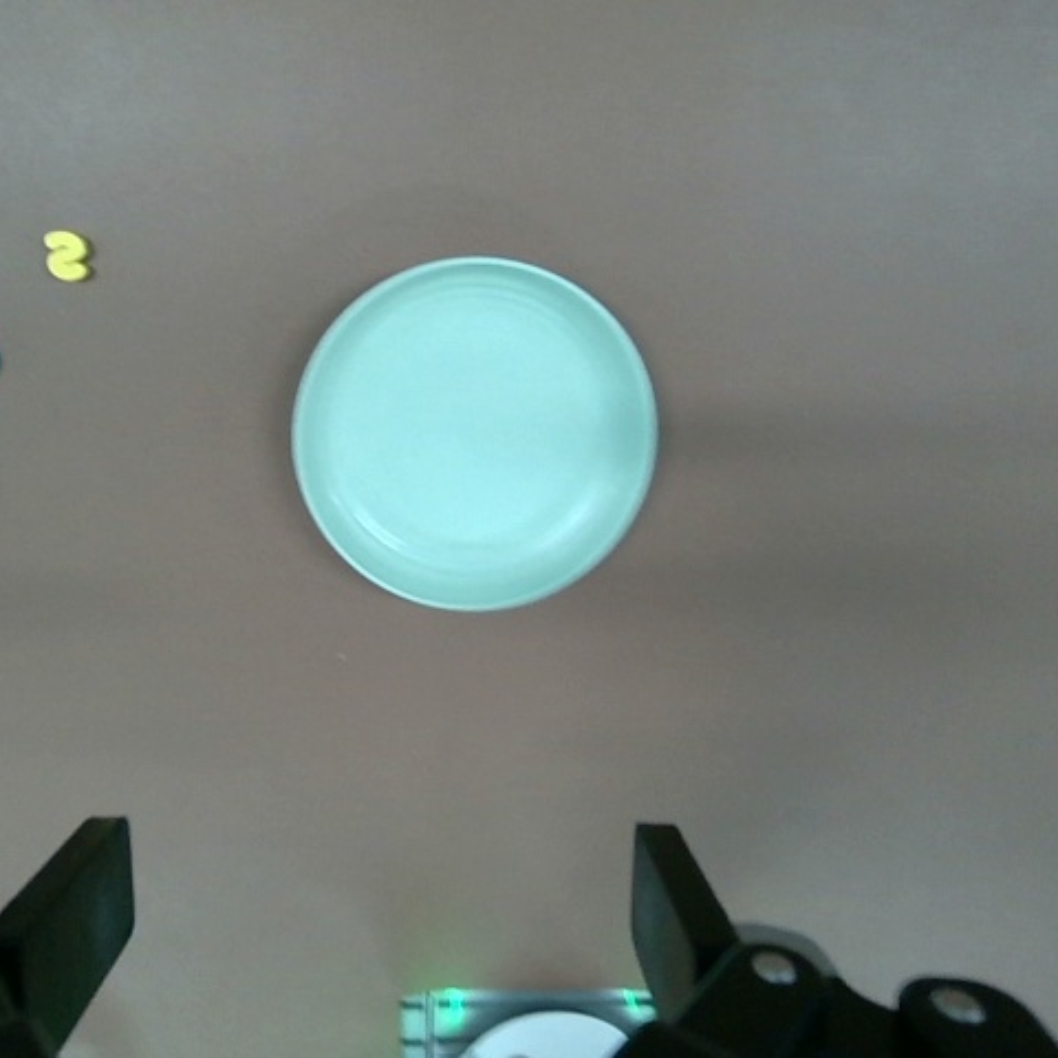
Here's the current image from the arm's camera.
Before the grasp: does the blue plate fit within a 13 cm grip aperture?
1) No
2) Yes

1) No

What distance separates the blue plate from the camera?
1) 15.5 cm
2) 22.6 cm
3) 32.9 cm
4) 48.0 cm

4) 48.0 cm

